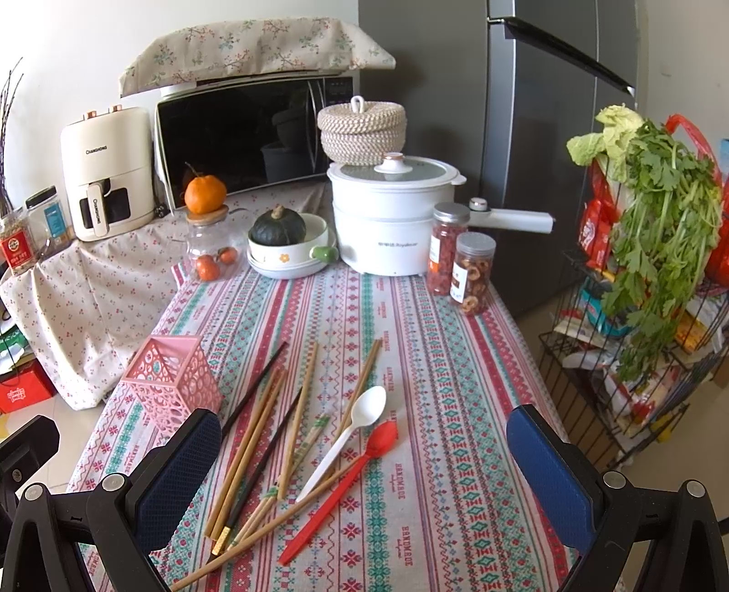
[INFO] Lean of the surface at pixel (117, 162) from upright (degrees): 2
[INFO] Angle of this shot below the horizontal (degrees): 34
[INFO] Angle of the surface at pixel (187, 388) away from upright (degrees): 4
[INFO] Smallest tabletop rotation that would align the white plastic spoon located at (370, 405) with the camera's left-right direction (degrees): 53
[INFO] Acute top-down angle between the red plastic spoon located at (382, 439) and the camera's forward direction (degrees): 34
